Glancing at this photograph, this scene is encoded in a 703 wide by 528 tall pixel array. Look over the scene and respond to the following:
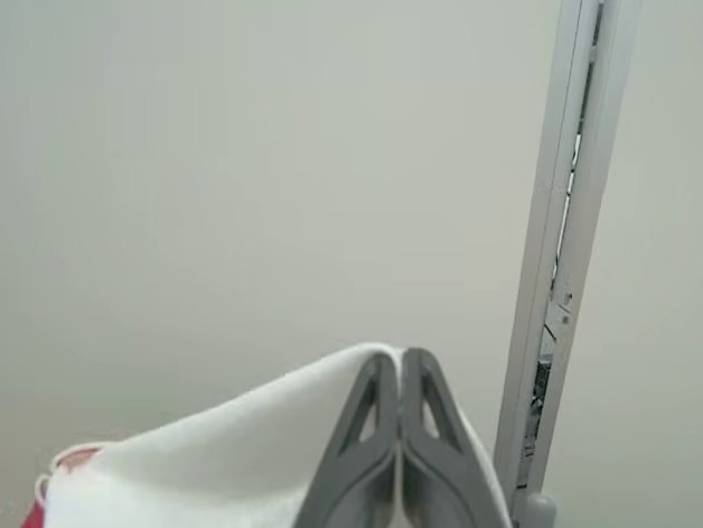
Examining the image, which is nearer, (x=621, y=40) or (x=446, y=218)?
(x=621, y=40)

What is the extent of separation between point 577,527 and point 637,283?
12.43 inches

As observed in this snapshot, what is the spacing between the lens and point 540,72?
551 millimetres

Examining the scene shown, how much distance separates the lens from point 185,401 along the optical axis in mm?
831

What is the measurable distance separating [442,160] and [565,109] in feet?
0.444

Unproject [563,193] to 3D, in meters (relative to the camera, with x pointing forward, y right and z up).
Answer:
(0.570, 0.221, 0.074)

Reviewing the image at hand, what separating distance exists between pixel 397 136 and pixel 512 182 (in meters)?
0.136

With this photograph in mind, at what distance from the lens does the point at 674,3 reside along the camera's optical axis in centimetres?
49.3

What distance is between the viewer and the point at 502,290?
2.019 feet

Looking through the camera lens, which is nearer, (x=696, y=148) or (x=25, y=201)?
(x=696, y=148)

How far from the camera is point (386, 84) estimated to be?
61.6cm

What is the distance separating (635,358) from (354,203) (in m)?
0.361

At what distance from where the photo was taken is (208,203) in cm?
74.3

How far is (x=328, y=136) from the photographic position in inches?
25.87

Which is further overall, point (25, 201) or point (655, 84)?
point (25, 201)

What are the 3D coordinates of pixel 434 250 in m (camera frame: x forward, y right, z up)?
(0.637, 0.097, 0.016)

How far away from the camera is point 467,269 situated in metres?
0.627
